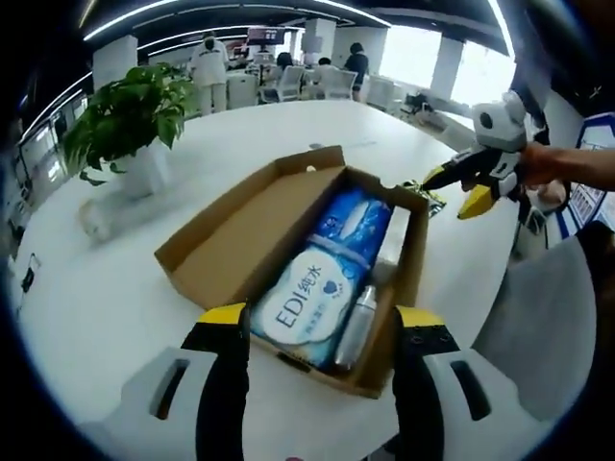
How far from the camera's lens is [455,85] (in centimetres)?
321.2

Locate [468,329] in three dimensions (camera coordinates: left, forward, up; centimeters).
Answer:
(-24.5, 22.6, -17.3)

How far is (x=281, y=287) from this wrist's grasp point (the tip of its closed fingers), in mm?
88

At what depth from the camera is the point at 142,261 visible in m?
0.253

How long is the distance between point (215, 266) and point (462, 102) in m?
5.551

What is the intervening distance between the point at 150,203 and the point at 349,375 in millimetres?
498

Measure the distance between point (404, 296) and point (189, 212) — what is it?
15.31 inches

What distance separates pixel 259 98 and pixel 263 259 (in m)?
3.223

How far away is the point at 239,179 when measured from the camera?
0.430 metres

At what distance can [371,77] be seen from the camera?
10.301 feet

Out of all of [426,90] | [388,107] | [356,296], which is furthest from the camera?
[426,90]

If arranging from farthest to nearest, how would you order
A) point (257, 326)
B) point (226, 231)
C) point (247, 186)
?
1. point (247, 186)
2. point (226, 231)
3. point (257, 326)

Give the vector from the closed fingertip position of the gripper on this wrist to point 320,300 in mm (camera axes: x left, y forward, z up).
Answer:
(-7, 72, -28)

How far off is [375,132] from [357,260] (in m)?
0.668

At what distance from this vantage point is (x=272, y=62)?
2.481m

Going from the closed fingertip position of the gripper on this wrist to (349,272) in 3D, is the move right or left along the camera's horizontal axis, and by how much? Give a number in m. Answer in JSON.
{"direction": "right", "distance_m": 0.041}

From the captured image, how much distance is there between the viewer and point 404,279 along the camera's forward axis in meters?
0.248

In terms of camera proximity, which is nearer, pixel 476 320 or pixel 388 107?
pixel 476 320

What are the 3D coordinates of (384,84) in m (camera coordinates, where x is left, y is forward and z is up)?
(-1.298, 3.065, 2.632)

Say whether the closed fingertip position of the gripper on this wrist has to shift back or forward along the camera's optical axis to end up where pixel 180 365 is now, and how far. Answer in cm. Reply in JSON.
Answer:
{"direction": "back", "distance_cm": 7.8}

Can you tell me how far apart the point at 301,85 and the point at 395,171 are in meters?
3.385

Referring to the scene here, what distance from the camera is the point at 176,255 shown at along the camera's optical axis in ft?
0.787

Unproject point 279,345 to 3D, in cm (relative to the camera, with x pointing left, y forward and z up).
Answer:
(3.6, 16.7, -11.7)

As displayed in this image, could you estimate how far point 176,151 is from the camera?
1.714 ft

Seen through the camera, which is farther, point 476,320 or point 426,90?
point 426,90

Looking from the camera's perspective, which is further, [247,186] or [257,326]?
[247,186]

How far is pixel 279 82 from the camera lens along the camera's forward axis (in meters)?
2.414
